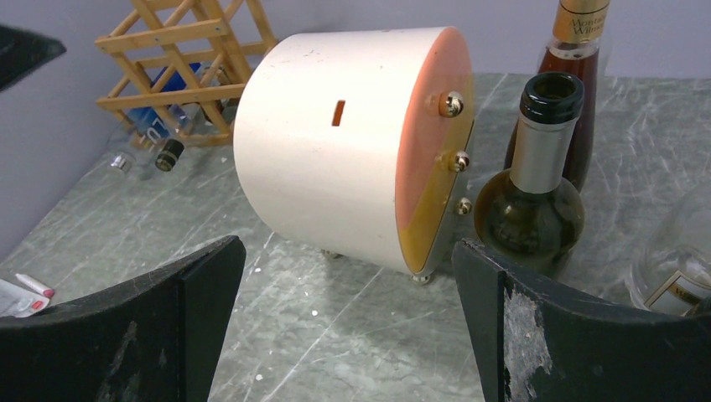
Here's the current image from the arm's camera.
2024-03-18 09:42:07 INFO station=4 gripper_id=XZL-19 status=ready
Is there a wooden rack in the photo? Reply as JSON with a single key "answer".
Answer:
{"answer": "yes"}
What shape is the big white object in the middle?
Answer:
It is roughly a cylinder lying on its side, with a flat end.
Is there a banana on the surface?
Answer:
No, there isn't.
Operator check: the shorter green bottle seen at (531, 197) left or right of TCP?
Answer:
Right
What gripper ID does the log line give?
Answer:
The gripper ID is XZL-19.
